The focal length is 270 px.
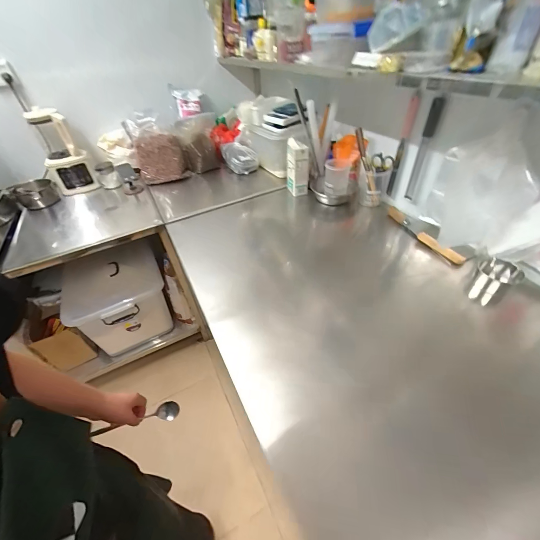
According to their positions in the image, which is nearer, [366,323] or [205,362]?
[366,323]

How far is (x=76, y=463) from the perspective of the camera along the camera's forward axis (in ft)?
0.900

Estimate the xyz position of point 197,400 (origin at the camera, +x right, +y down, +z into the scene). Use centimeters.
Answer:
(-35.7, 64.6, 134.7)

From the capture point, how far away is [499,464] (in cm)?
77.7

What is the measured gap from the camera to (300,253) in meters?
1.318

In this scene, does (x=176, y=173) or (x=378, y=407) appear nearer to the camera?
(x=378, y=407)

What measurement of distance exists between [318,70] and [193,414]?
146.1 cm

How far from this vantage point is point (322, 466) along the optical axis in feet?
3.750

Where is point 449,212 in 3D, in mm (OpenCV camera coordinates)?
(502, -160, 761)

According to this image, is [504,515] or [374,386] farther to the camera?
[374,386]

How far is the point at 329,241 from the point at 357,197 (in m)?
0.221

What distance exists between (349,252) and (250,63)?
0.875 m

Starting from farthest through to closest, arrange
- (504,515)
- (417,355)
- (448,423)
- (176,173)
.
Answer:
(176,173) → (417,355) → (448,423) → (504,515)

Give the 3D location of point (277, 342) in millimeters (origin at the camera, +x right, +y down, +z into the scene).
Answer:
(40, 384, 1441)

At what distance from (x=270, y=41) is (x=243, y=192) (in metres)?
0.598

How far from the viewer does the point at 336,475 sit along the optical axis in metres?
1.104

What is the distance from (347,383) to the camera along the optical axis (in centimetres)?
125.2

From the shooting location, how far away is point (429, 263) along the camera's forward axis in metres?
0.870

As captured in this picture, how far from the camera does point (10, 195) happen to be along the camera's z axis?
1.192 meters

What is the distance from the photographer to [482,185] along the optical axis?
2.219ft

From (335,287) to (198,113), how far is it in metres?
1.080

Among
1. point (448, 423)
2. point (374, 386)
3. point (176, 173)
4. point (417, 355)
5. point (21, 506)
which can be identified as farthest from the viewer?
point (176, 173)

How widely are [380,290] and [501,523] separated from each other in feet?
2.379
